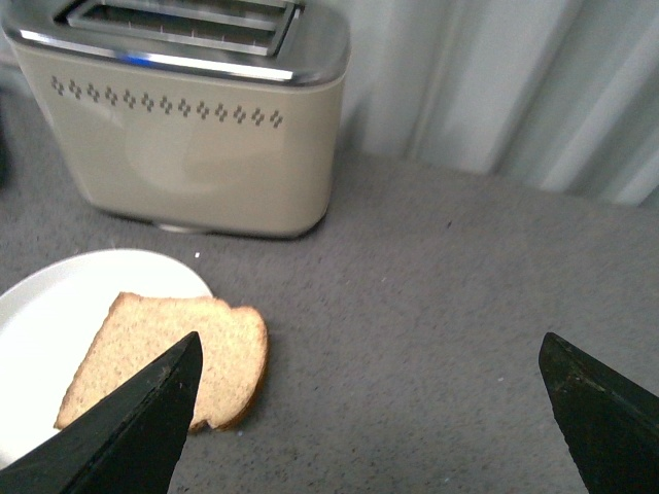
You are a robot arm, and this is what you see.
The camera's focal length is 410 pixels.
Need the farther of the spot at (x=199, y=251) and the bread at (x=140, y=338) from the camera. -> the spot at (x=199, y=251)
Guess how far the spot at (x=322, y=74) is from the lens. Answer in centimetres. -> 29.0 centimetres
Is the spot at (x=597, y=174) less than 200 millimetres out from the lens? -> nope
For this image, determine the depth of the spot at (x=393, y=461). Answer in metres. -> 0.293 metres
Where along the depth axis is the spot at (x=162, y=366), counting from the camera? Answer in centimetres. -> 8.4 centimetres
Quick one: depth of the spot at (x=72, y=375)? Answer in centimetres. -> 30.6 centimetres
